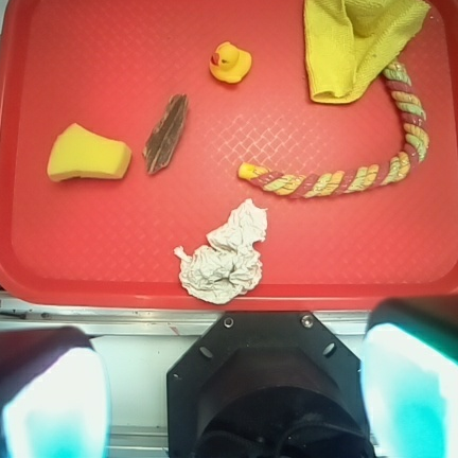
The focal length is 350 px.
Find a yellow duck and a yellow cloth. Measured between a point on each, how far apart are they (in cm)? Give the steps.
Yellow duck: at (230, 62), depth ~ 27.1 cm
Yellow cloth: at (355, 23), depth ~ 28.4 cm
Difference across the image ~ 11.1 cm
Depth difference = 28.4 - 27.1 = 1.3 cm
Total distance = sqrt(difference across the image**2 + depth difference**2) = sqrt(11.1**2 + 1.3**2) = 11.2 cm
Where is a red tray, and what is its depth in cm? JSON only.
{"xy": [106, 13], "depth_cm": 29.1}
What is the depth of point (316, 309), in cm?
26.4
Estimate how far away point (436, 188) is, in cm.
28.9
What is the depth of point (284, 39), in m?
0.295
